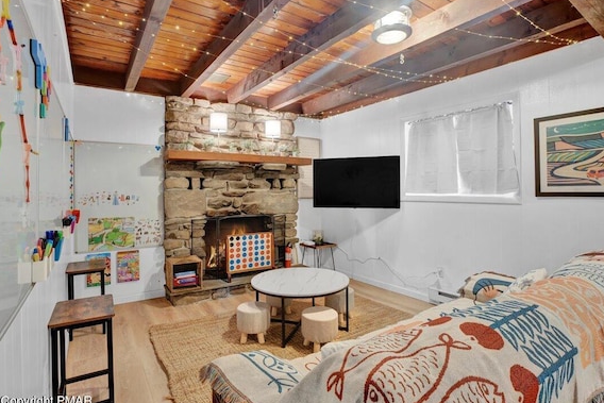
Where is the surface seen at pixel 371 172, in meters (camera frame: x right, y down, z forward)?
(0.84, -0.35, 4.07)

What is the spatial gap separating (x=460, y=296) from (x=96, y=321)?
8.27 feet

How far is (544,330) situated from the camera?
3.31 ft

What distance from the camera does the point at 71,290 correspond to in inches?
105

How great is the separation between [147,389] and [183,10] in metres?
2.58

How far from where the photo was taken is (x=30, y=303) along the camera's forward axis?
124 cm

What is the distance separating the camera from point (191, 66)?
3417 mm

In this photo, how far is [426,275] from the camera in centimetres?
380

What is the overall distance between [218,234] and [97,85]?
2.12 metres

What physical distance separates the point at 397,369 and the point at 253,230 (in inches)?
153

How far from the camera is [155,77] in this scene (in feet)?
12.4

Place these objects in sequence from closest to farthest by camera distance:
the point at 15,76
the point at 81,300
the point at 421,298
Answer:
the point at 15,76, the point at 81,300, the point at 421,298

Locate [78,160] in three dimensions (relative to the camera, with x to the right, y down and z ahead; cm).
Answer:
(-234, -44, 347)

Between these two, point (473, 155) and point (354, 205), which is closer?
point (473, 155)

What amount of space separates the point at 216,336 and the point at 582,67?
367cm

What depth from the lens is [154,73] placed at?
3.68 metres

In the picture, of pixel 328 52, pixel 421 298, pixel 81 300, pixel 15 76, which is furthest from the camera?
pixel 421 298

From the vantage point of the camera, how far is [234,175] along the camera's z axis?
436cm

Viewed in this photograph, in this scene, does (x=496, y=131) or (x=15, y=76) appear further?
(x=496, y=131)

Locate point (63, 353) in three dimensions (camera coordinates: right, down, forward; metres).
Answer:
(-1.44, 0.91, 2.02)

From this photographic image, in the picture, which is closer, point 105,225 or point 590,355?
point 590,355

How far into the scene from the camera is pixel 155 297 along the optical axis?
155 inches

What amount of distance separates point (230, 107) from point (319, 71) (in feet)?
4.50
